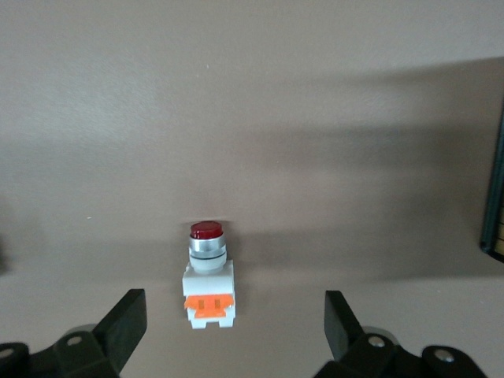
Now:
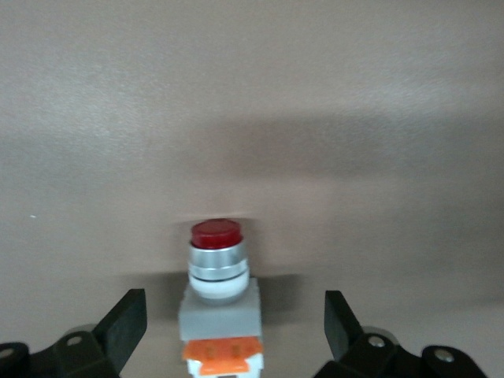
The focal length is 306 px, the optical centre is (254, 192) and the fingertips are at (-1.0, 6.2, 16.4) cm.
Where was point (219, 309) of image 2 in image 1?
[207, 277]
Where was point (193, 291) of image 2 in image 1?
[191, 265]
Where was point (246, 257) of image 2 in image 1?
[224, 244]
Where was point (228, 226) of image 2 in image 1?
[214, 225]
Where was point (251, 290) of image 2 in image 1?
[227, 265]
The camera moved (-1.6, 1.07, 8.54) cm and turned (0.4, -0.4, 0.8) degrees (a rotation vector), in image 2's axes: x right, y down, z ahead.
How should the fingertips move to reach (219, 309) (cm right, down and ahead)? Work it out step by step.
Match in image 1: (207, 277)
Lens distortion: small
Without the rotation = (207, 277) rotated by (-0.4, 0.4, -0.8) degrees = (210, 280)
Disparity in y = 280 - 309 = -29 px
Pixels from centre = 280 - 192 = 88 px
Depth = (focal length * move down - pixels from centre * move ahead) / disparity = (306 * 1.07 - 88 * 8.54) / (-29) = (327.42 - 751.52) / (-29) = -424.1 / (-29) = 14.6 cm
Right of the camera = (x - centre x) * depth / focal length = (219 - 254) * 14.6 / 306 = -1.7 cm
Down from the camera = (y - centre y) * depth / focal length = (309 - 192) * 14.6 / 306 = 5.6 cm
From the fingertips = (right, down, depth) - fingertips = (-1.7, 5.6, 14.6) - (-1.0, 6.2, 16.4) = (-0.7, -0.6, -1.8) cm
If I closed now, would that point be between the fingertips? yes
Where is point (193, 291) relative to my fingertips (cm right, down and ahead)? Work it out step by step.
Match in image 1: (191, 265)
Lens distortion: small
Without the rotation = (191, 265) rotated by (-0.4, 0.4, -0.8) degrees = (194, 268)
Disparity in y = 268 - 291 = -23 px
Pixels from centre = 268 - 192 = 76 px
Depth = (focal length * move down - pixels from centre * move ahead) / disparity = (306 * 1.07 - 76 * 8.54) / (-23) = (327.42 - 649.04) / (-23) = -321.62 / (-23) = 14.0 cm
Right of the camera = (x - centre x) * depth / focal length = (193 - 254) * 14.0 / 306 = -2.8 cm
Down from the camera = (y - centre y) * depth / focal length = (291 - 192) * 14.0 / 306 = 4.5 cm
From the fingertips = (right, down, depth) - fingertips = (-2.8, 4.5, 14.0) - (-1.0, 6.2, 16.4) = (-1.8, -1.7, -2.4) cm
If I closed now, would that point be between the fingertips? no
